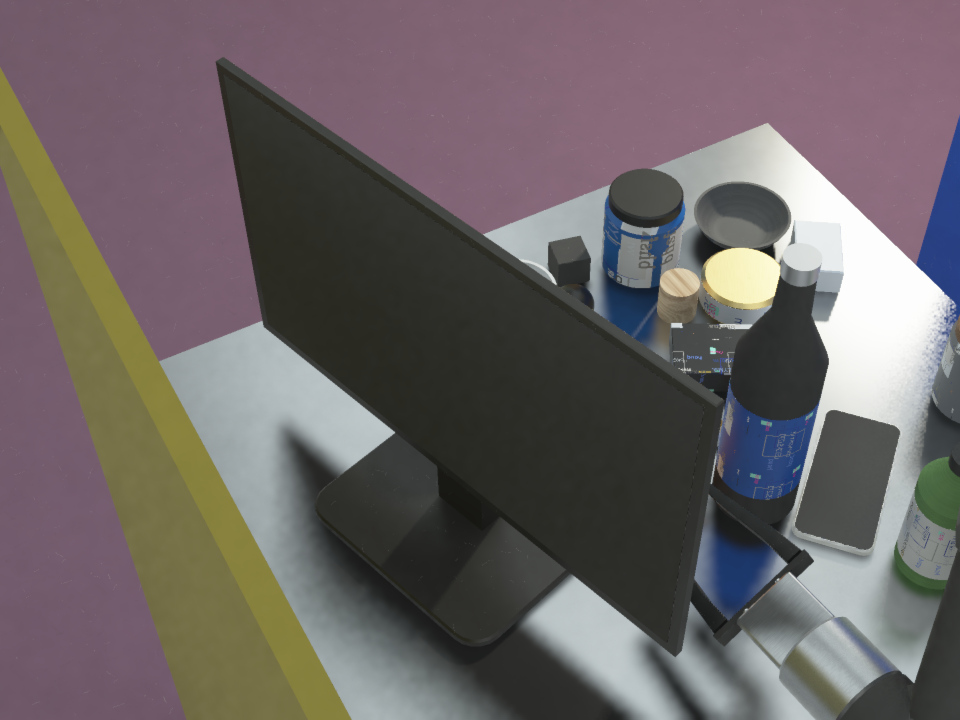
How far away does the can seen at x=738, y=285 sit from the point where this was shot, in meters? Answer in a sentence.
The can seen at x=738, y=285 has a depth from the camera of 1.49 m.

how about the spot at pixel x=766, y=144, is it farther than 2.2 m from the camera
no

Estimate the camera's range to the phone seen at x=847, y=482. I need it in meters. Answer in a sentence.
The phone seen at x=847, y=482 lies at roughly 1.37 m from the camera.

From the camera's point of view, which is nearer: the spot at pixel x=312, y=121 or the spot at pixel x=713, y=381? Answer in a sentence.
The nearer to the camera, of the spot at pixel x=312, y=121 and the spot at pixel x=713, y=381, is the spot at pixel x=312, y=121.

